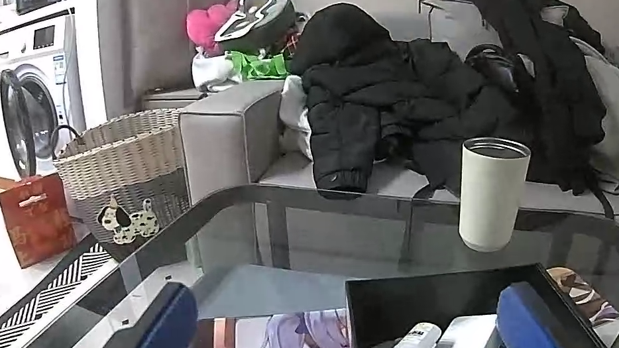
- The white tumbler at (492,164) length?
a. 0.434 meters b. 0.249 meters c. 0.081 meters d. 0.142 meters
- d
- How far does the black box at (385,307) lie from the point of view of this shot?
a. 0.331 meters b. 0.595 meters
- a
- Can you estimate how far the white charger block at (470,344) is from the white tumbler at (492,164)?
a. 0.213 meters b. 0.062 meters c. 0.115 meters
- a
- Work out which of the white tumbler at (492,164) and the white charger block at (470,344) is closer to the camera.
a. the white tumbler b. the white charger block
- b
